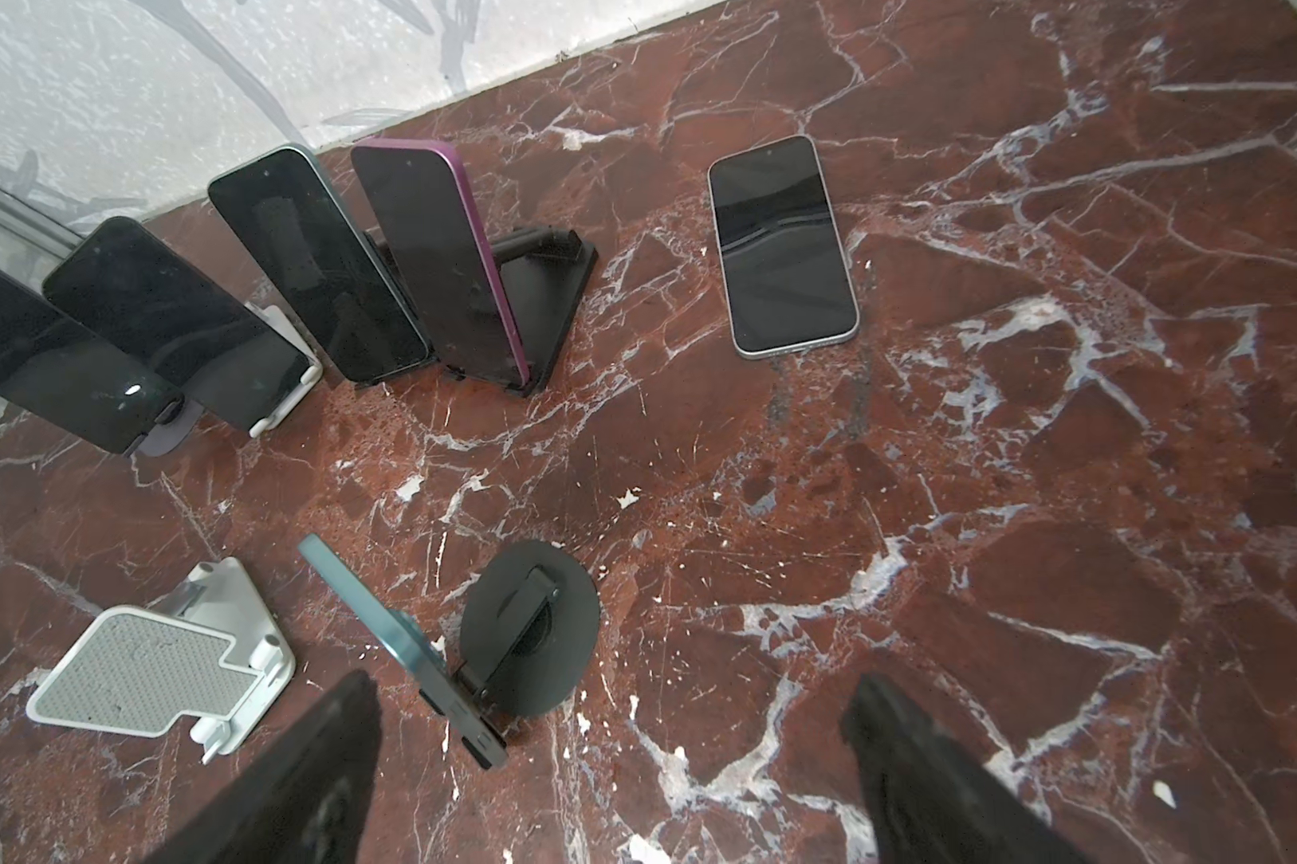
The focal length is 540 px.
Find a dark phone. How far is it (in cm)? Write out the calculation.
Position in the image: (124, 284)
Edges: (146, 363), (211, 281)
Size in pixels = √((211 - 146)² + (363 - 281)²) = 105 px
Actual size ≈ 7.0 cm
Depth = focal length × actual size / size in pixels = 540 × 7.0 / 105 = 36.0 cm
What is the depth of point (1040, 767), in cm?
21.7
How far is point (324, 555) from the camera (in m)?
0.19
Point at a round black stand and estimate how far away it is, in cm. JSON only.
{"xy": [533, 662], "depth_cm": 29.6}
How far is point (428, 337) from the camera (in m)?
0.38
